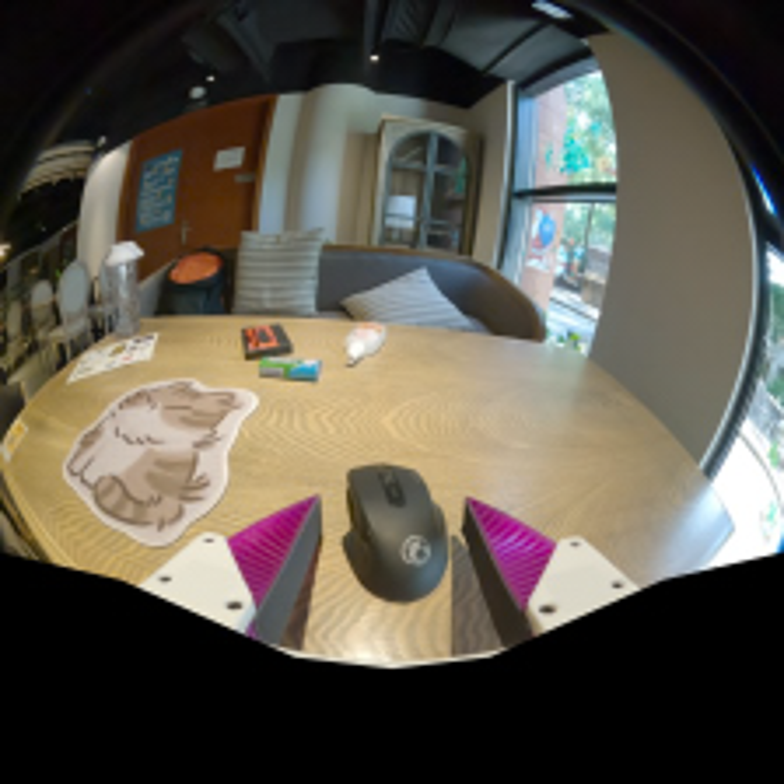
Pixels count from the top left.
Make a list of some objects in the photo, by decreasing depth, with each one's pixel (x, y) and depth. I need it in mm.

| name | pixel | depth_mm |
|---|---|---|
| table lamp | [400, 215] | 2143 |
| wooden glass cabinet | [425, 197] | 2075 |
| white paper sheet | [225, 159] | 1920 |
| gray sofa | [481, 292] | 1436 |
| striped pillow | [278, 274] | 1302 |
| striped pillow | [411, 299] | 1295 |
| black backpack | [211, 295] | 1189 |
| black and red box | [260, 341] | 477 |
| green and blue packet | [299, 369] | 397 |
| black computer mouse | [397, 544] | 171 |

